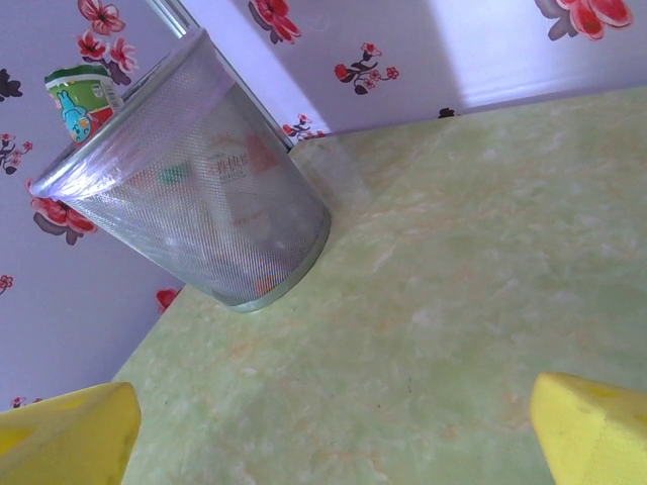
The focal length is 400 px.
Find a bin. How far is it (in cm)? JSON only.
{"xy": [193, 193], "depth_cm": 40.6}
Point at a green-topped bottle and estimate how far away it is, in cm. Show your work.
Location: (82, 96)
Edge pixels: (61, 111), (113, 84)
Size in pixels = sqrt((113 - 61)**2 + (111 - 84)**2) = 59 px
Real size ~ 5.9 cm
Distance from the camera = focal length * real size / size in pixels = 400 * 5.9 / 59 = 40.0 cm
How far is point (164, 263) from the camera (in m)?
0.483
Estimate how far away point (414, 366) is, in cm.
34.2
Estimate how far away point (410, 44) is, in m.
0.523
